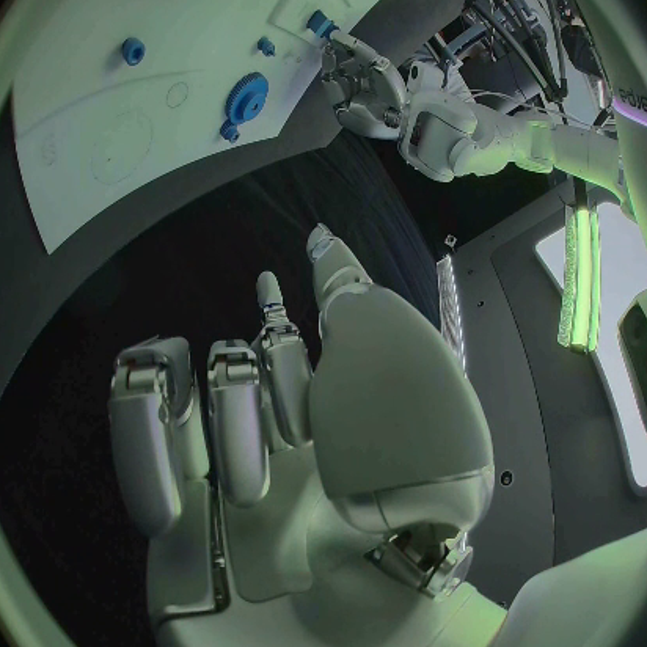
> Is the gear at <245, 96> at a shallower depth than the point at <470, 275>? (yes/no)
Yes.
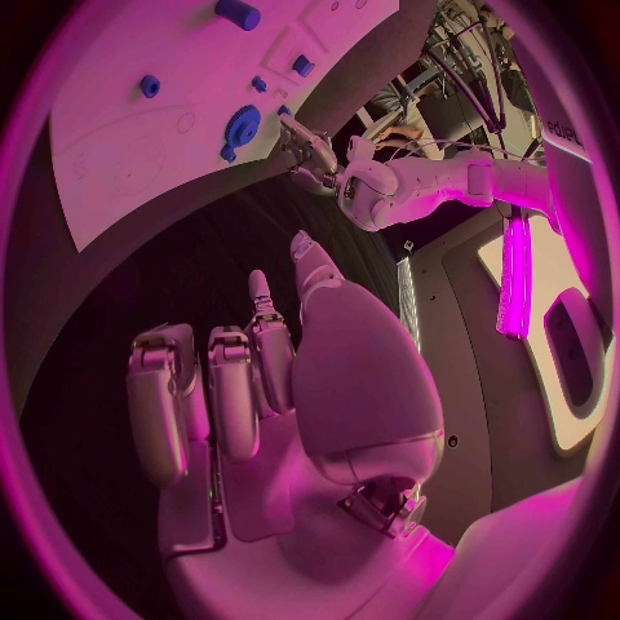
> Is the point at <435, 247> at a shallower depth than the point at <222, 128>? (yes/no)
No.
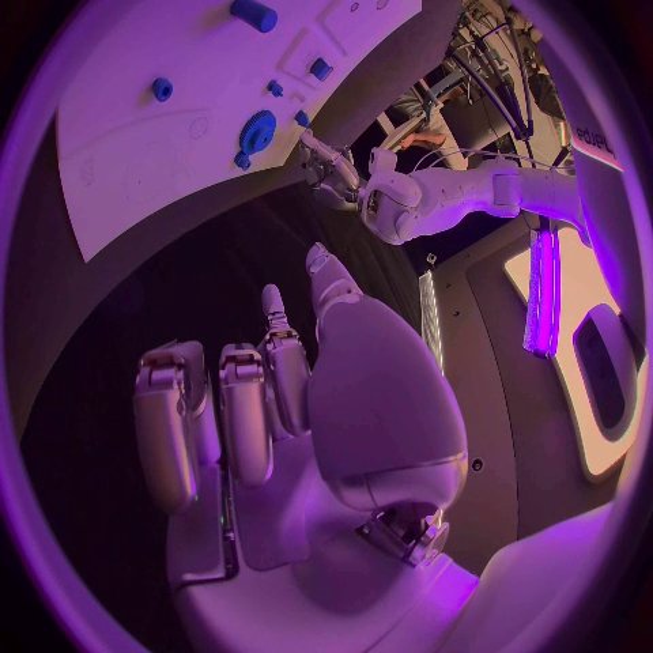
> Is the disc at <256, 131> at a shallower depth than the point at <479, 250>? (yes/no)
Yes.
